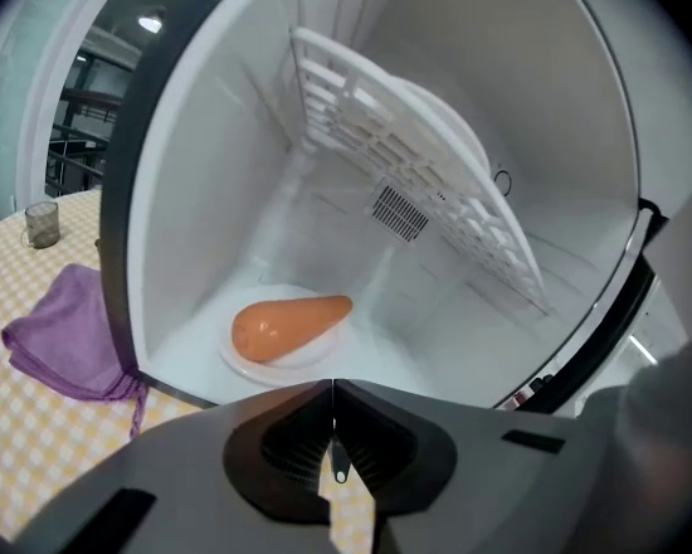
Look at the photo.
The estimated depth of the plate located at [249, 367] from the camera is 13.2 centimeters.
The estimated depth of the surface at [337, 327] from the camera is 24.2 centimeters.
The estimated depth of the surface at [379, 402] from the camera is 7.0 centimeters.
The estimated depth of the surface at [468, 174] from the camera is 8.9 centimeters.
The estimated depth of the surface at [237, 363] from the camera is 12.7 centimeters.
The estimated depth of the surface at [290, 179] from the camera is 21.3 centimeters.
